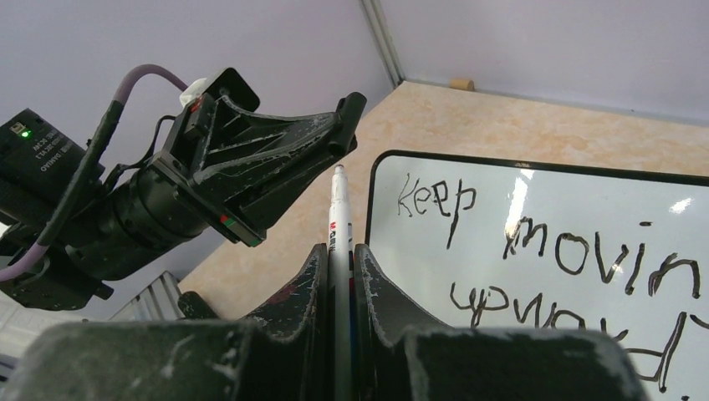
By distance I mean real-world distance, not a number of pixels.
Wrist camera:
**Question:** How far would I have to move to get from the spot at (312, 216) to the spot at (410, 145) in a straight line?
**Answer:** 9 inches

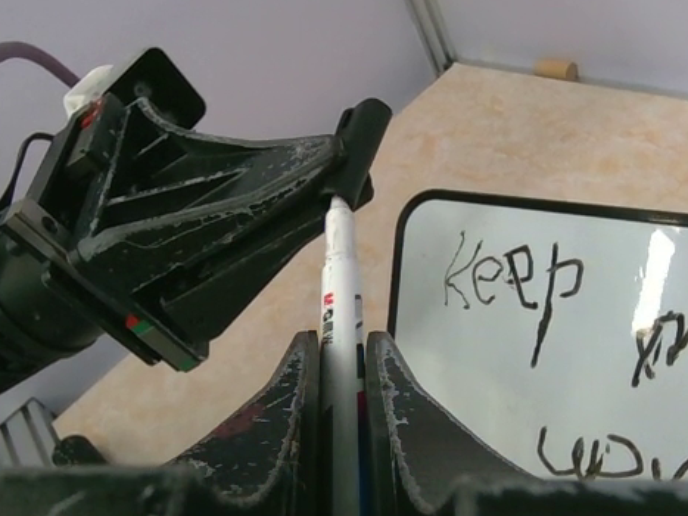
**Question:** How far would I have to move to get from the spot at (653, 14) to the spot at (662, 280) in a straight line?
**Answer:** 20 inches

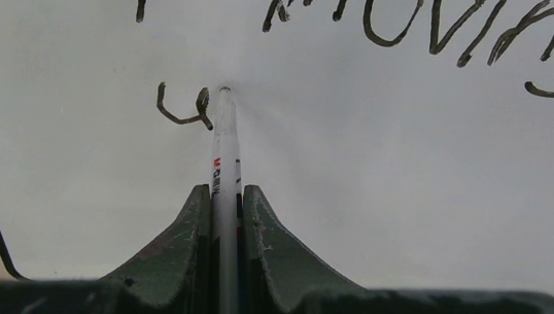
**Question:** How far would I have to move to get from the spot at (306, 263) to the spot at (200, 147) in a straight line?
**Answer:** 5 inches

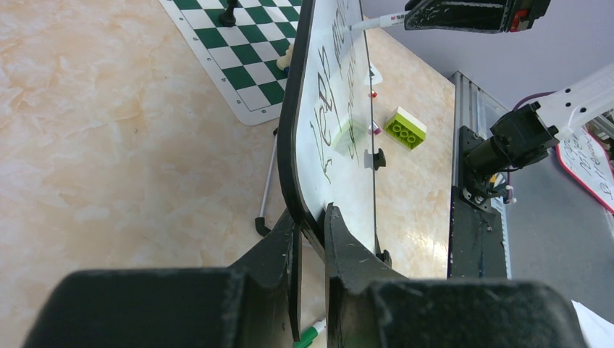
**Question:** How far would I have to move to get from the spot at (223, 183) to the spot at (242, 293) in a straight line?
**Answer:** 13 inches

